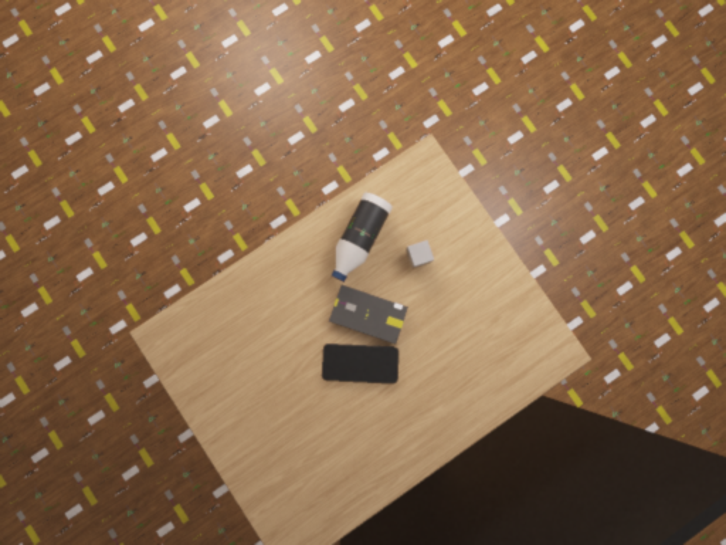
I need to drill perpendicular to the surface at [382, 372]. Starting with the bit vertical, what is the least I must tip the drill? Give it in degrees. around 0°
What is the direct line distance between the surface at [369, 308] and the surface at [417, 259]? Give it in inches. around 5 inches
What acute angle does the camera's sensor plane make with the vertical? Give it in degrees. around 84°
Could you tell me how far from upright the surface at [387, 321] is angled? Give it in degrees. around 90°
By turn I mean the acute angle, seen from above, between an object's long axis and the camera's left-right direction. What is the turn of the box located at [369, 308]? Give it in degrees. around 19°
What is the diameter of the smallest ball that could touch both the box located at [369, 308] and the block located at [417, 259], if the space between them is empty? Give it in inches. around 3 inches
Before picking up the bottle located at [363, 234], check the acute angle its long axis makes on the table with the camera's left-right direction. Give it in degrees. around 63°
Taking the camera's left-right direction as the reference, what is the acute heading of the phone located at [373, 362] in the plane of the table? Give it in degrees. around 3°
